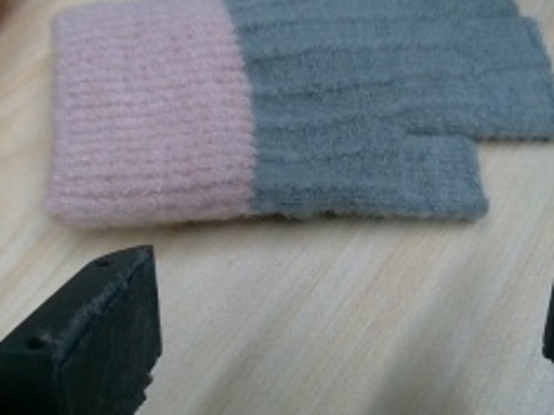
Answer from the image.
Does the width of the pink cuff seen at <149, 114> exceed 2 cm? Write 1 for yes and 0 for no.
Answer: 1
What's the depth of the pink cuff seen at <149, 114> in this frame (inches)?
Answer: 5.7 in
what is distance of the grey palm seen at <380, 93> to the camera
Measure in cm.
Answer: 15.5 cm
